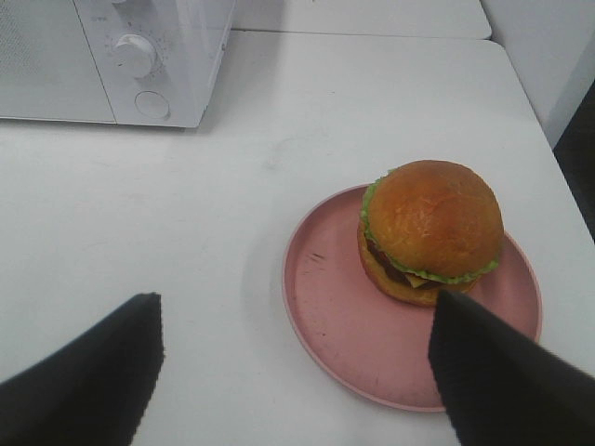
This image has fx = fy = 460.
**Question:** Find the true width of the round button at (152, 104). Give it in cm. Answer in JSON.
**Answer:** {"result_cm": 3.4}

